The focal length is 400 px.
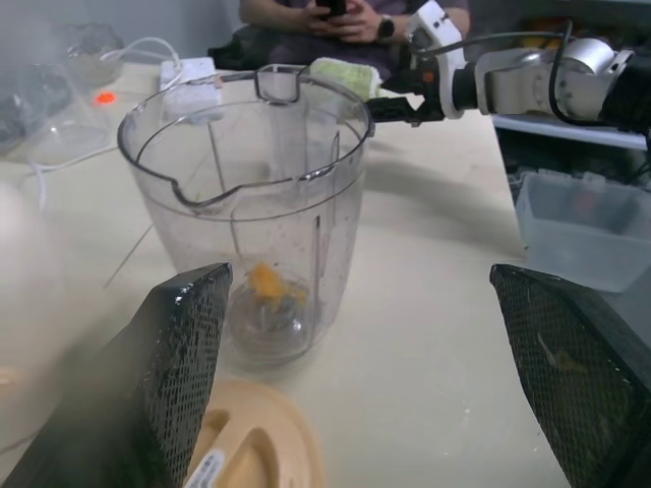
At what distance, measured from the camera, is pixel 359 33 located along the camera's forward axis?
35.72 inches

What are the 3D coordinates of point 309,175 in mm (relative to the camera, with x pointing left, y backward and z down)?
(6, -167, -29)

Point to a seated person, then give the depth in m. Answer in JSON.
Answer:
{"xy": [346, 20], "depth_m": 0.887}

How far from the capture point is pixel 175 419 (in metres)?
0.064

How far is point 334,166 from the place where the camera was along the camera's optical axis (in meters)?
0.170

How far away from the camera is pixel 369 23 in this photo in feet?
2.994

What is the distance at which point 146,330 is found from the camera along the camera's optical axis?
63 millimetres

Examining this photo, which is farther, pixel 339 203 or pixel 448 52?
pixel 448 52

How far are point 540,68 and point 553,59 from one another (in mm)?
12

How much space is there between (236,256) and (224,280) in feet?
0.334

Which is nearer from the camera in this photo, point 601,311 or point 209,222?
point 601,311

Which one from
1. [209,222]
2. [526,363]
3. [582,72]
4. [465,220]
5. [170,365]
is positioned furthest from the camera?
[465,220]

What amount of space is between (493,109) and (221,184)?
0.283 m

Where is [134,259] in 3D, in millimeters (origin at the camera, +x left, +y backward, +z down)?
(181, -380, 14)

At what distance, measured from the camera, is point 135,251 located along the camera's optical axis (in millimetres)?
388

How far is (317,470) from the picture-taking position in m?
0.244

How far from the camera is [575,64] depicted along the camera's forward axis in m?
0.326

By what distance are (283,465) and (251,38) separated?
1.014 meters
